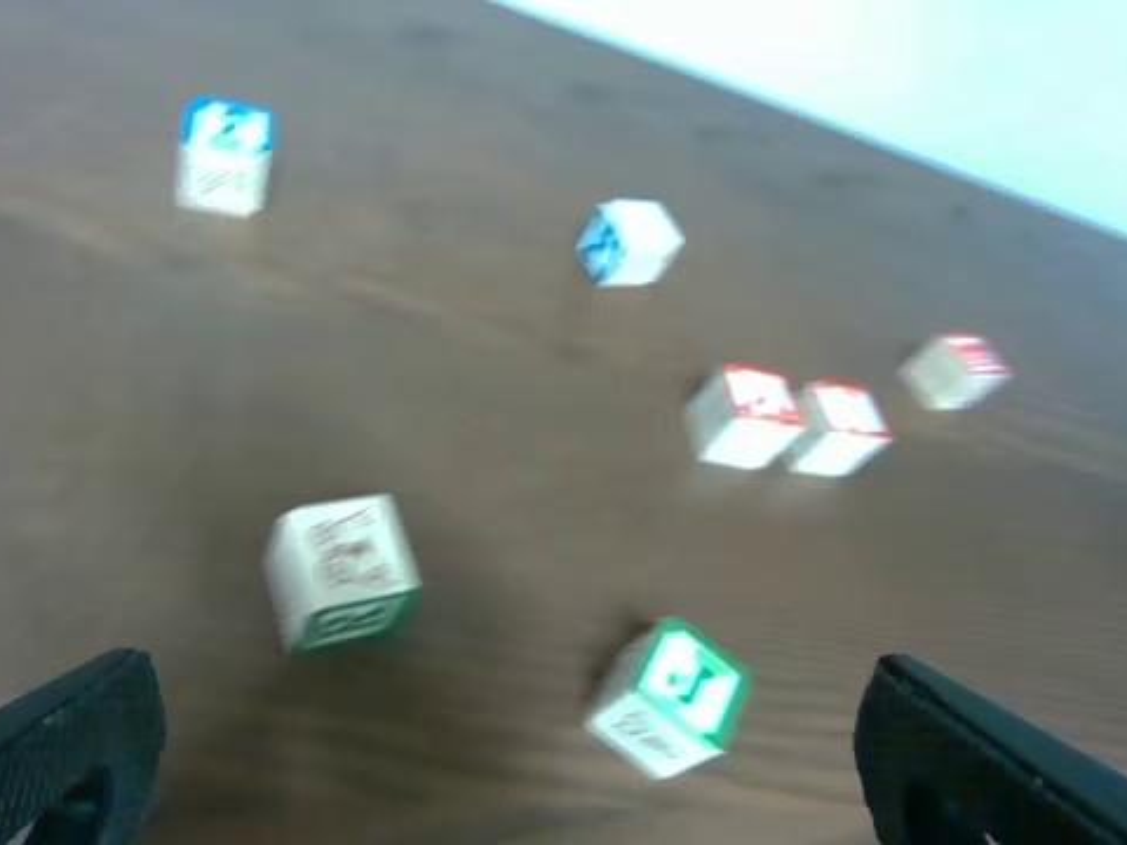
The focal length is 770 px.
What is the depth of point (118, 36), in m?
0.355
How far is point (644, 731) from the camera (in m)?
0.218
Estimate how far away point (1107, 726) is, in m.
0.314
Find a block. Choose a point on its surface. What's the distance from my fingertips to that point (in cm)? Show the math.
Where the fingertips would meet: pixel (495, 694), depth ≈ 9.5 cm
Block: pixel (677, 688), depth ≈ 21.5 cm
Forward = object depth − fingertip depth = 21.5 − 9.5 = 12.0 cm
Right of the fingertips ≈ 5.0 cm
Down from the fingertips ≈ 4.1 cm
Total distance = √(forward² + right² + down²) = √(12.0² + 5.0² + 4.1²) = 13.6 cm
